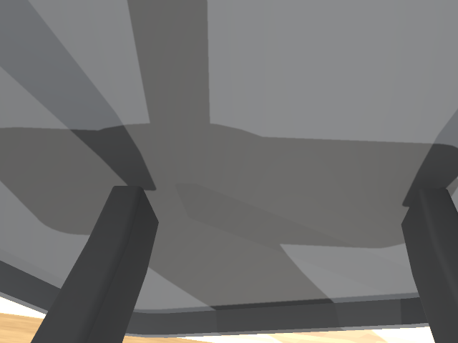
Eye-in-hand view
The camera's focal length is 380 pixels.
Q1. Work out how far left or right the tray @ (270, 148) is from the claw.
A1. left: 0.003 m

Q2. How far away is point (190, 4) from the hand's fingertips?
A2. 0.067 m

Q3. Point (255, 271), left or right of the fingertips, and how much?
A3. left: 0.012 m

Q4. Where is point (330, 114) left-right relative to the gripper fingers, and how far?
A4. right: 0.013 m

